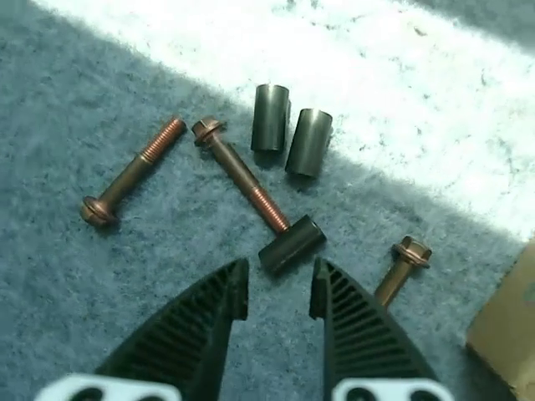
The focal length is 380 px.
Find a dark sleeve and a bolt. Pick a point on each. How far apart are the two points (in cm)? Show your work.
Dark sleeve: at (291, 244), depth ≈ 19.4 cm
Bolt: at (238, 172), depth ≈ 20.2 cm
Offset in the image plane ≈ 4.7 cm
Depth offset = 20.2 − 19.4 = 0.8 cm
Total distance = √(offset in the image plane² + depth offset²) = √(4.7² + 0.8²) = 4.8 cm
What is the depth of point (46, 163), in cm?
21.9
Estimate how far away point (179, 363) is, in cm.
8.3
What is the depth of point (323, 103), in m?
0.207
